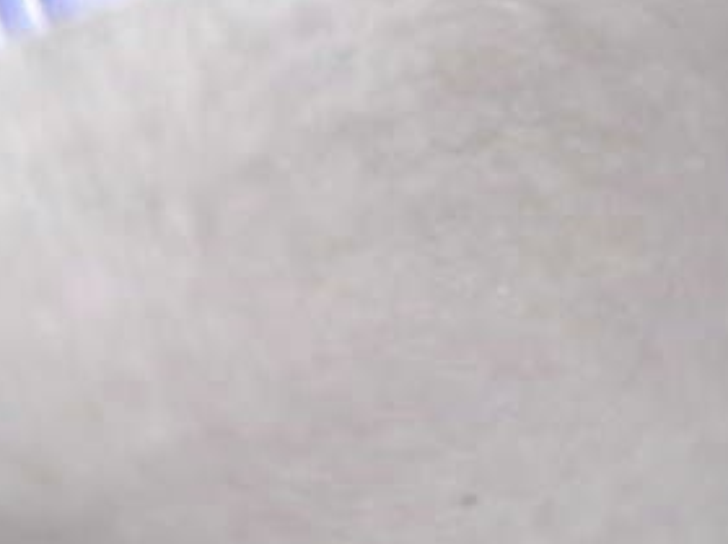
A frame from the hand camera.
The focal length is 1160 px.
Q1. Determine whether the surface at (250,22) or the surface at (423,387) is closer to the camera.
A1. the surface at (423,387)

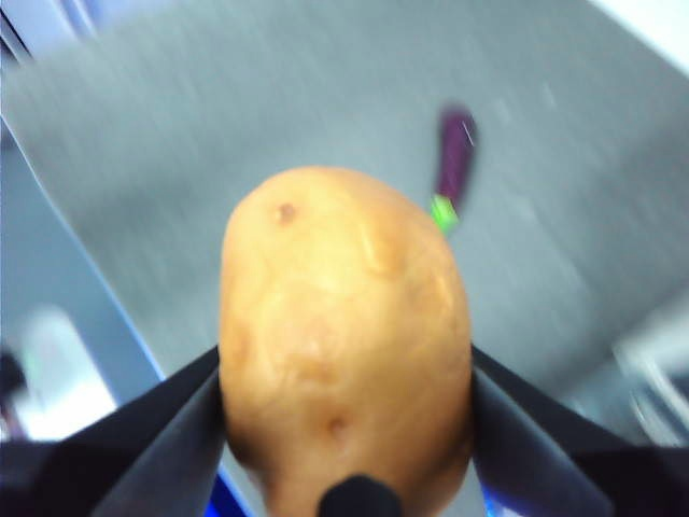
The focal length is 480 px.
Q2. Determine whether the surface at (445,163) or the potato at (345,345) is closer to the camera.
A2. the potato at (345,345)

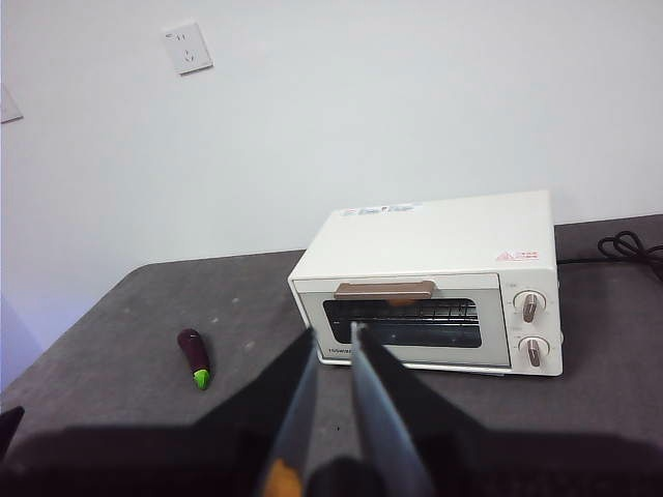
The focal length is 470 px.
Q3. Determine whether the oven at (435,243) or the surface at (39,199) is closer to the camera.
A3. the oven at (435,243)

